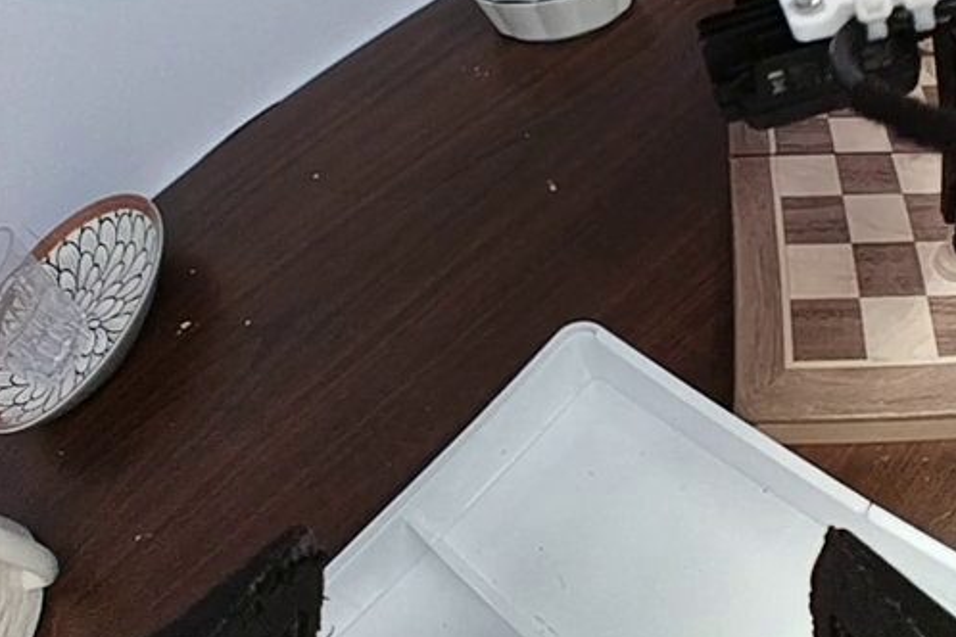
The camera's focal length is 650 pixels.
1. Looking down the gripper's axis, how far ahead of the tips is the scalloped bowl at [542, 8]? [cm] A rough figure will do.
40 cm
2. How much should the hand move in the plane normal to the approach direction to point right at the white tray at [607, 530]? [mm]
Right 15 mm; down 113 mm
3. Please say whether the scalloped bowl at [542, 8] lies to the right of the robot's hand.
Nope
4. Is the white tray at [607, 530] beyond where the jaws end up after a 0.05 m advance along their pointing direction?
Yep
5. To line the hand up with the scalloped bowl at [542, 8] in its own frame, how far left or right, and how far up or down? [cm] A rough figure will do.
Left 2 cm; up 5 cm
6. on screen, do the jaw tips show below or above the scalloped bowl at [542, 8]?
Below
